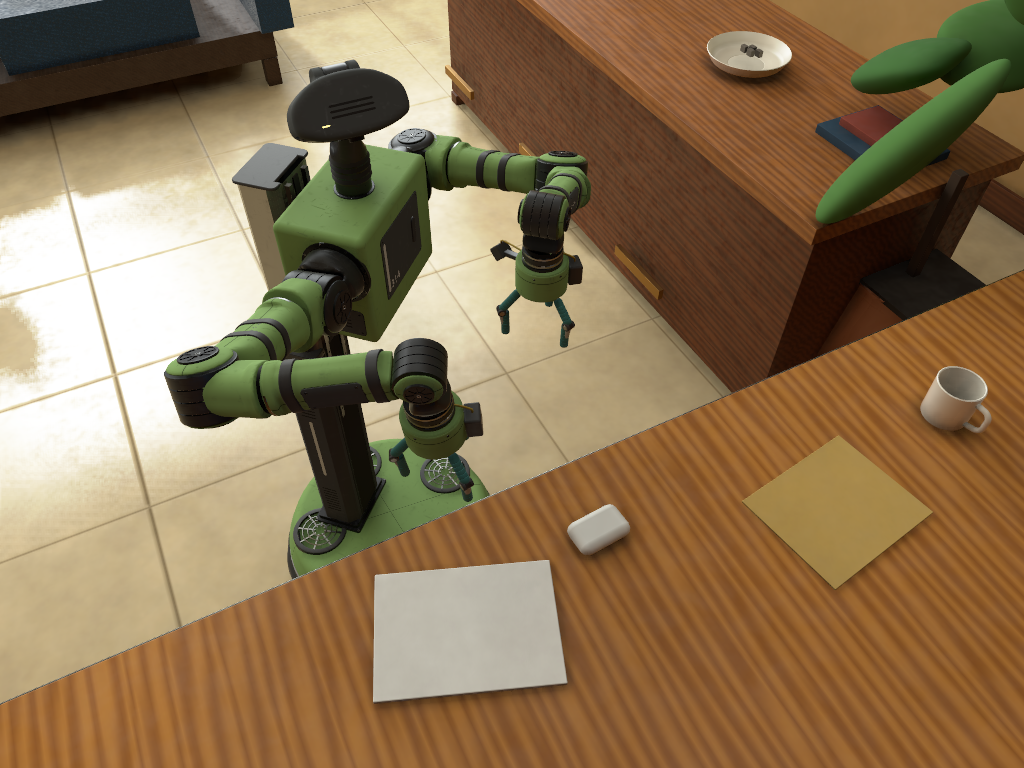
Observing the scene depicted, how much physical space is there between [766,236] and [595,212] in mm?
963

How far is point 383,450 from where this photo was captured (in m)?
2.281

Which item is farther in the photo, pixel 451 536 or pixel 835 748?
pixel 451 536

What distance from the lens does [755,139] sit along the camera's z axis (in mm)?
2274

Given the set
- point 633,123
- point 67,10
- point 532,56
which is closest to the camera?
point 633,123

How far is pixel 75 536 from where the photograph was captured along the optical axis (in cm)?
236.3

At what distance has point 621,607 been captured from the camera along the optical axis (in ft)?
4.291

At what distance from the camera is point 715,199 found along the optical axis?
240.6 centimetres

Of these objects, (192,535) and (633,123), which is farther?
(633,123)

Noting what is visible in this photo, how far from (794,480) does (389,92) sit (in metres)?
0.960

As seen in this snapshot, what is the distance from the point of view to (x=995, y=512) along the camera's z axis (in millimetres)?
1433

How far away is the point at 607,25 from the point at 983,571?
2.112 meters

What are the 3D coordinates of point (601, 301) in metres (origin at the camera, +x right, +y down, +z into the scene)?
(0.336, -0.310, 3.050)

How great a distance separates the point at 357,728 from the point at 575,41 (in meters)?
2.291

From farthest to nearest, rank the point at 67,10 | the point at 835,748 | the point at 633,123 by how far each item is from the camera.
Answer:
the point at 67,10
the point at 633,123
the point at 835,748

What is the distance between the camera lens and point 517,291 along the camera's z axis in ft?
4.225

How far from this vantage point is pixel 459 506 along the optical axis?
7.077ft

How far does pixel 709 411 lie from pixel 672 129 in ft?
3.757

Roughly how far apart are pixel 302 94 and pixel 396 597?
2.567ft

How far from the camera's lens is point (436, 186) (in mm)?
1532

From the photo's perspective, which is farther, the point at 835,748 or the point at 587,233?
the point at 587,233

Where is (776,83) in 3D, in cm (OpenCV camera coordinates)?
(80.9, -92.0, 248.6)

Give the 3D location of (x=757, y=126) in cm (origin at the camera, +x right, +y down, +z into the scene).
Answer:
(70.1, -73.5, 232.0)
